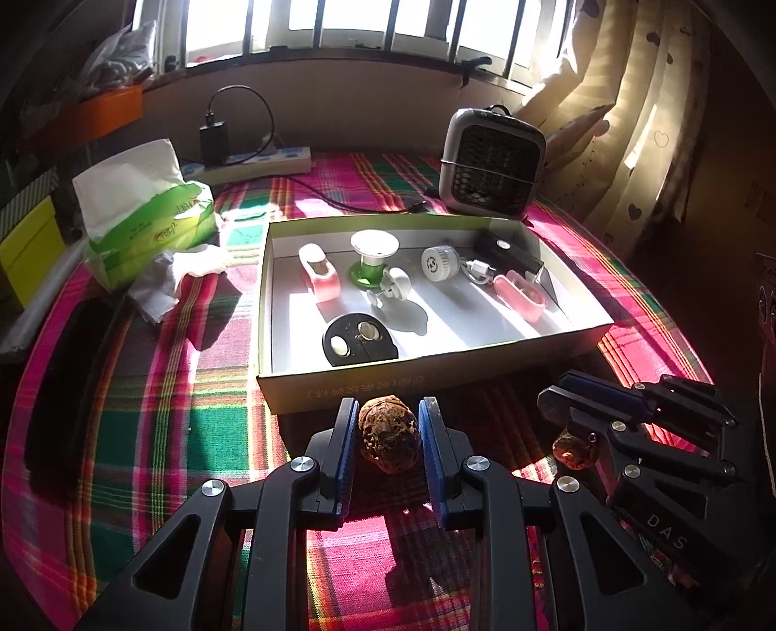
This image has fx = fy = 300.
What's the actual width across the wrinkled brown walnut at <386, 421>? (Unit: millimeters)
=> 21 millimetres.
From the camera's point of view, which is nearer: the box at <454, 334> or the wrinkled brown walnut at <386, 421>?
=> The wrinkled brown walnut.
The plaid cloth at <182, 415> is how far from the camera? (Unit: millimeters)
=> 137 millimetres.
